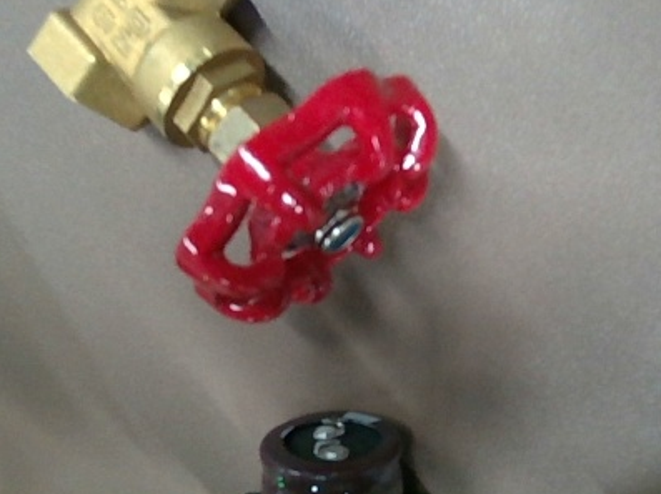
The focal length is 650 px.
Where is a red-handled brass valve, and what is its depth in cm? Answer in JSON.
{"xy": [144, 50], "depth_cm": 11.2}
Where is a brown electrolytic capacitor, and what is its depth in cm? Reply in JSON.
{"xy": [332, 463], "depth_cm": 13.1}
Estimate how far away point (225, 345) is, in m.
0.153
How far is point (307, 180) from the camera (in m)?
0.096
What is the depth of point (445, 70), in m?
0.128
